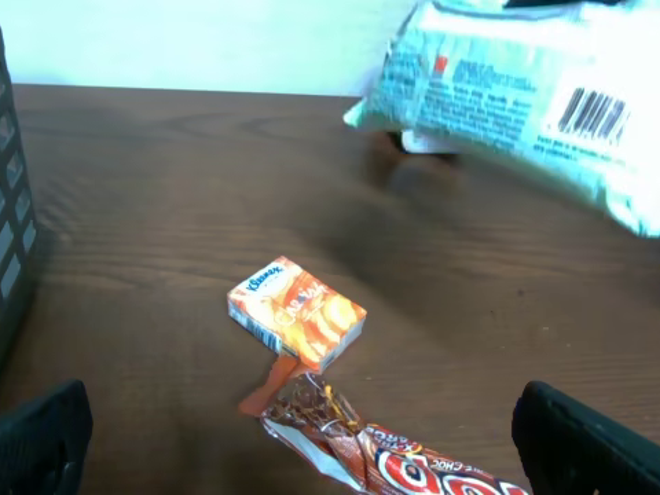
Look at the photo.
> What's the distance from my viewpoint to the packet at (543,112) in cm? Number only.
16.9
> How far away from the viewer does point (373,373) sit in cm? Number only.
28.5
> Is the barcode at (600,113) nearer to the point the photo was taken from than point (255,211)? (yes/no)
Yes.
